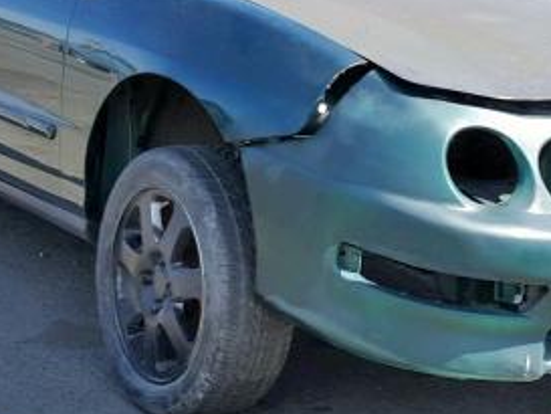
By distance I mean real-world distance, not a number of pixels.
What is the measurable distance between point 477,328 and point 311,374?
1031mm

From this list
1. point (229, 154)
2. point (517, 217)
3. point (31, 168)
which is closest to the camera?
point (517, 217)

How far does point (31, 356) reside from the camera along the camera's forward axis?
358cm

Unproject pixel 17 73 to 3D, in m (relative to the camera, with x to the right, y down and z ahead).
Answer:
(-0.77, -0.40, 3.77)

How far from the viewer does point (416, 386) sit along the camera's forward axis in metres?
3.49

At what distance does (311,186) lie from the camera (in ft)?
8.69

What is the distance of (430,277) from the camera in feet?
8.64

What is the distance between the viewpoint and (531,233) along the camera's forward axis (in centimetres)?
248

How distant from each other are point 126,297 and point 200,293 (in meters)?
0.41

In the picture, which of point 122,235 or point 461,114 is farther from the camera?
point 122,235

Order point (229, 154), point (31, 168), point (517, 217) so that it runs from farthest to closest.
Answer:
point (31, 168), point (229, 154), point (517, 217)

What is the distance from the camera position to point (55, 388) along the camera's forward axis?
3354 mm

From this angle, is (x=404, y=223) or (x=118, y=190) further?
(x=118, y=190)

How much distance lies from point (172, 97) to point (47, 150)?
0.53 metres

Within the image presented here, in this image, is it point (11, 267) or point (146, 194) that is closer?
point (146, 194)

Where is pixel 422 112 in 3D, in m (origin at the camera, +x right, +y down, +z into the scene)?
(0.30, -0.19, 2.56)

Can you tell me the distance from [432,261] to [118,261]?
3.63 ft

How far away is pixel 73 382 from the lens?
134 inches

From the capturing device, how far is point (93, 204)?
11.7ft

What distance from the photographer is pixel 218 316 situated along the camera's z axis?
2894 millimetres

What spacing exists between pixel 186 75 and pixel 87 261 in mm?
1634

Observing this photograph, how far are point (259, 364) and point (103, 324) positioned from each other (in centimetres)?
61

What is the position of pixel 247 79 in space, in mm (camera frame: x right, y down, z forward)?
(-64, -289, 2854)
